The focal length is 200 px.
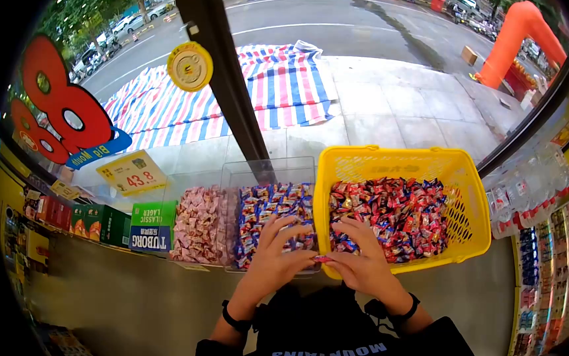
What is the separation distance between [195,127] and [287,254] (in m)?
2.433

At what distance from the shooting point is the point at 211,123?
229.3 cm

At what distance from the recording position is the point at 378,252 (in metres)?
0.279

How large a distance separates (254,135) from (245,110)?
0.111 meters

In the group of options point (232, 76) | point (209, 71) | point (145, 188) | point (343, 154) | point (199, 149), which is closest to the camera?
point (209, 71)

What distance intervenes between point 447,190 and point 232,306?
2.294 feet

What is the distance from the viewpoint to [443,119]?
2.123 m

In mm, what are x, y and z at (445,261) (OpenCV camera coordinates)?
(368, 196, 330)

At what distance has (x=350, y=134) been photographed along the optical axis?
1.982 m

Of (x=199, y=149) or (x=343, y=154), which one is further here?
(x=199, y=149)

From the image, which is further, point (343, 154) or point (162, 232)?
point (162, 232)

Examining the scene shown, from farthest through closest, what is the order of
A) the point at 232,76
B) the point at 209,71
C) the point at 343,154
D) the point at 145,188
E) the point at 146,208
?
the point at 146,208 > the point at 145,188 > the point at 343,154 > the point at 232,76 > the point at 209,71

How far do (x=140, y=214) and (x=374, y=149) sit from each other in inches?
38.67

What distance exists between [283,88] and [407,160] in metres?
2.298

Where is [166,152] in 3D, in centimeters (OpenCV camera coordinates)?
(-141.1, -30.6, 209.6)

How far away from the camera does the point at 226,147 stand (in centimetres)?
213.3

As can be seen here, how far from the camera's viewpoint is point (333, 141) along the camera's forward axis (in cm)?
191.5

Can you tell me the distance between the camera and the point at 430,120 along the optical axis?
207.0cm

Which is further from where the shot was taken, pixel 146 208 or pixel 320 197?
pixel 146 208

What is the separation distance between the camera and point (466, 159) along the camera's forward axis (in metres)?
0.407

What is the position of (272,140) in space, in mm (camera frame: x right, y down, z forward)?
(-130, -388, 2078)

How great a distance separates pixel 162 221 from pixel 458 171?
1.118m

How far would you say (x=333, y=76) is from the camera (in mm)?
2490
